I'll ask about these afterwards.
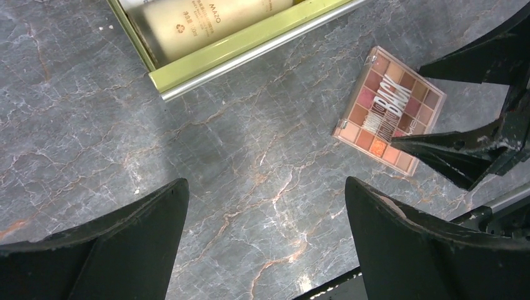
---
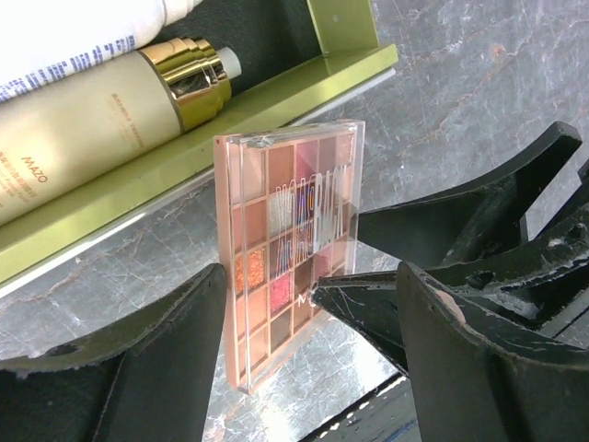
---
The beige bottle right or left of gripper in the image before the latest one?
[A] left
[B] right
[A]

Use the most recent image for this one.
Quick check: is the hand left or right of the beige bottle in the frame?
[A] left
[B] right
[B]

